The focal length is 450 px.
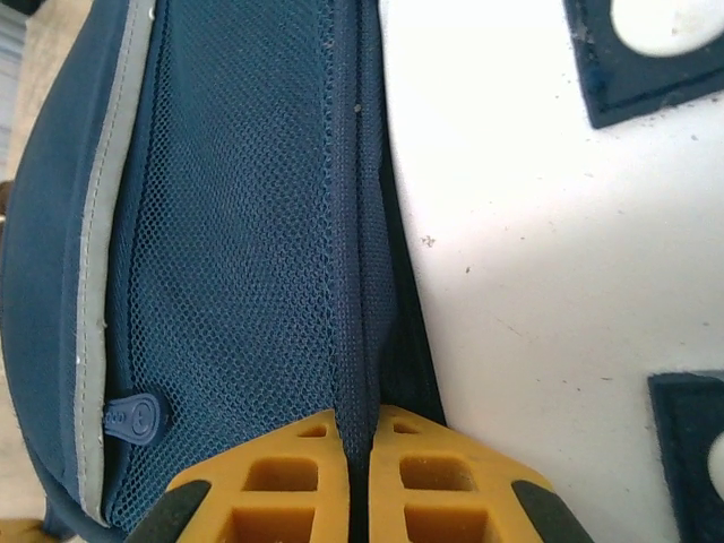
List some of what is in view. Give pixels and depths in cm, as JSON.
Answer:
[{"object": "seam ridge", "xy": [350, 225], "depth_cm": 8.1}]

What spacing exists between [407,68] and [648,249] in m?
0.053

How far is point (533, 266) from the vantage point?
72 mm

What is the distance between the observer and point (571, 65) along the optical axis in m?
0.069

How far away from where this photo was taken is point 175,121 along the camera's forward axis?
0.442ft

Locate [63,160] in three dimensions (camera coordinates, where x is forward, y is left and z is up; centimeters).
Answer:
(15.3, 10.3, 3.8)

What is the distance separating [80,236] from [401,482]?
0.121 m

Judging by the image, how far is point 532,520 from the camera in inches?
2.16

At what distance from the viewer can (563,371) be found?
0.226 ft

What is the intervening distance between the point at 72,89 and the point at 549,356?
179 millimetres

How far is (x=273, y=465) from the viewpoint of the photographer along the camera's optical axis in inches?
2.83

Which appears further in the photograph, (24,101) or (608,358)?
(24,101)

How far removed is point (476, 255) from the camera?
77 mm

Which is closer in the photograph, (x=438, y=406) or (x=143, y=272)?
(x=438, y=406)

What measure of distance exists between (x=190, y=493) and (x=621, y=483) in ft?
0.203

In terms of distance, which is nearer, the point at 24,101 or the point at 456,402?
the point at 456,402

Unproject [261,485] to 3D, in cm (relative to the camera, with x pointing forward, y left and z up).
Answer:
(7.0, 1.5, -3.5)

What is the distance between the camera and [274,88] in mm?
111
